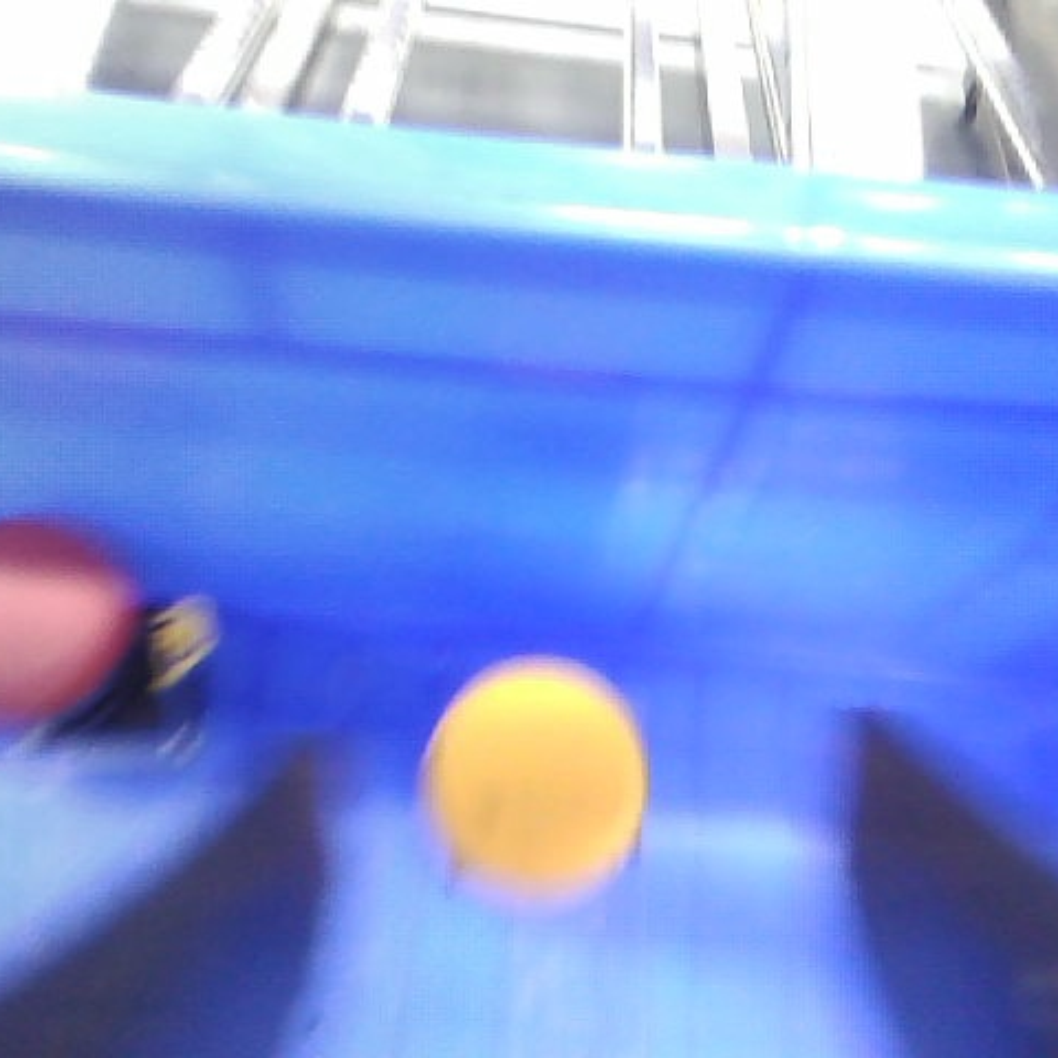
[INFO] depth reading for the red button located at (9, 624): 7.4 in
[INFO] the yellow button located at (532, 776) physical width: 1.5 in
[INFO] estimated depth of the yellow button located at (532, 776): 7.2 in
